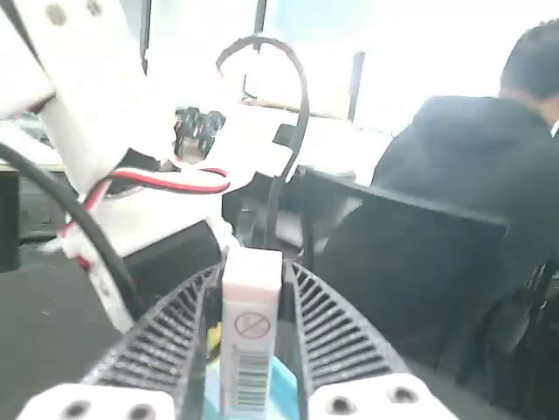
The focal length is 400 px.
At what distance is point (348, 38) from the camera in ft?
7.59

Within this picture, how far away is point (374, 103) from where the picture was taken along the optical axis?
2274 millimetres

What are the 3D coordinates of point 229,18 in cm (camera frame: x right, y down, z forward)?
(-28.9, -118.1, 253.6)

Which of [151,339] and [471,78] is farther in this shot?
[471,78]

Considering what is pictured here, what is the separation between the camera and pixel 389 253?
68.0 centimetres

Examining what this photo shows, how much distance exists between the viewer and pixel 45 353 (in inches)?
15.78

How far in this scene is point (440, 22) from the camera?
200.4 cm

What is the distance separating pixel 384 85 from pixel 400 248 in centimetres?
177.1

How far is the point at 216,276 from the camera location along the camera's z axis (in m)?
0.12

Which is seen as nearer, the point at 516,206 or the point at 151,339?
the point at 151,339

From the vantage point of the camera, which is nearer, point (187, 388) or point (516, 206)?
point (187, 388)

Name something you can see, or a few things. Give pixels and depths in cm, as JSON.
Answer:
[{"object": "white-and-pink eraser", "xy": [251, 332], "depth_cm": 12.4}]

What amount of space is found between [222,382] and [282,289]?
0.04 meters

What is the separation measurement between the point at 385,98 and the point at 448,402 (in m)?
2.04

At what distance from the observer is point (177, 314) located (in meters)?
0.10

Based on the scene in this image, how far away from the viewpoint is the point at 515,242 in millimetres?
616

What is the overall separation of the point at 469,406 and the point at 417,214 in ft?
1.01

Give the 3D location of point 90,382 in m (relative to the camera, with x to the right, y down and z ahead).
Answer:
(-0.035, 0.034, 0.076)
